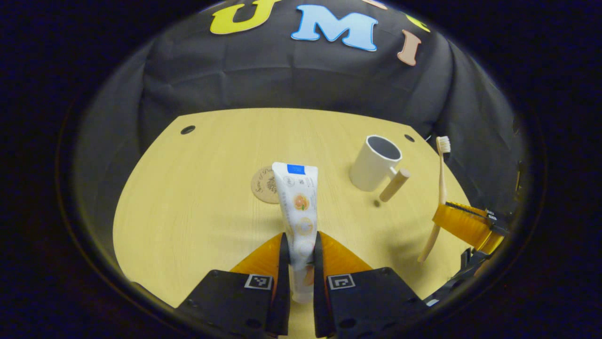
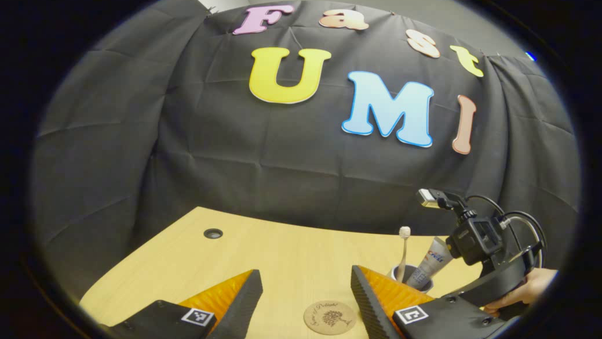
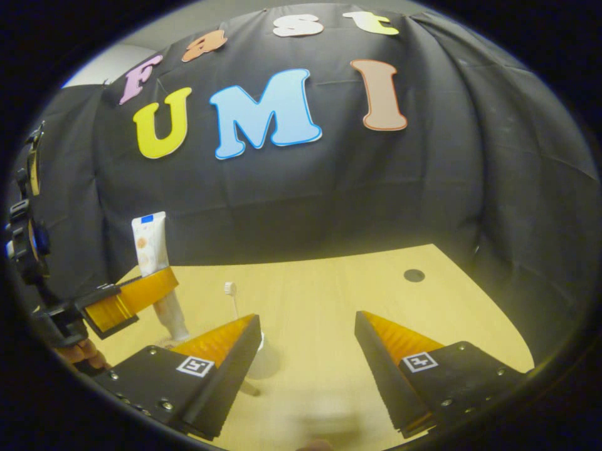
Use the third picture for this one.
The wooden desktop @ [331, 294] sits 42 centimeters from the camera.
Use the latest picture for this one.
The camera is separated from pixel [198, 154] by 61 centimeters.
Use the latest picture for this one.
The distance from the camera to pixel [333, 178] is 60 centimeters.
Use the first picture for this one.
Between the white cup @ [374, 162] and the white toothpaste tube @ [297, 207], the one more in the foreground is the white toothpaste tube.
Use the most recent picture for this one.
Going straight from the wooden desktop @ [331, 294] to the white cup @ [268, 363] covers 22 centimeters.
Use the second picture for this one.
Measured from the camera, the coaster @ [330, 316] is 22 centimeters away.
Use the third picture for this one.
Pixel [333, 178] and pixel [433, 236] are 42 centimeters apart.
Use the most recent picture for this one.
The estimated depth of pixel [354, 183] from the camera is 59 centimeters.
